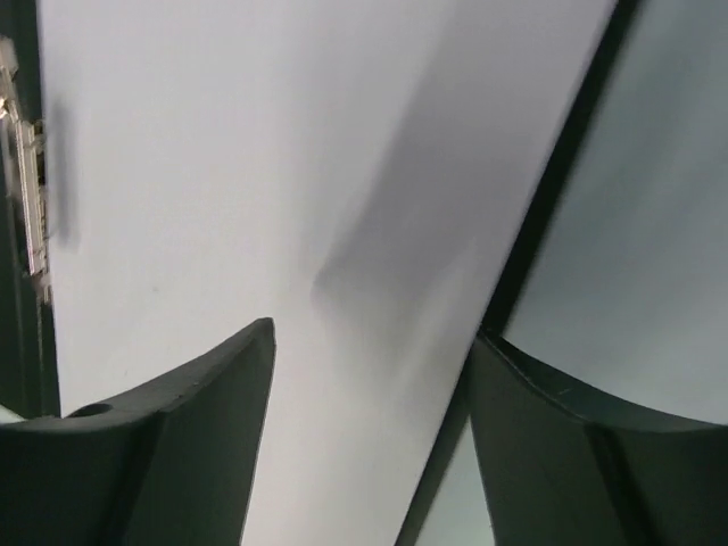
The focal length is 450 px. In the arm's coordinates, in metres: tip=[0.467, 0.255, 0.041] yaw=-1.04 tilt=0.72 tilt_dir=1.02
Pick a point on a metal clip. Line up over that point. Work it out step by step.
Metal clip: at (21, 137)
Where the gripper would land: (385, 308)
Offset right in the image ≈ -0.164 m
Offset up in the image ≈ 0.064 m
Image right, in the arm's axes = (cos(yaw), sin(yaw)) = (cos(-1.04), sin(-1.04)) = (0.506, -0.862)
Image up, in the arm's axes = (-sin(yaw), cos(yaw)) = (0.862, 0.506)
Move = offset right × image right + offset up × image up = -0.164 × (0.506, -0.862) + 0.064 × (0.862, 0.506) = (-0.028, 0.174) m
New position = tip + move = (0.467, 0.255) + (-0.028, 0.174) = (0.439, 0.429) m
Length of the move = √((-0.028)² + 0.174²) = 0.176 m
Lined up before moving (within 0.02 m)? 0.176 ≥ 0.02, so no
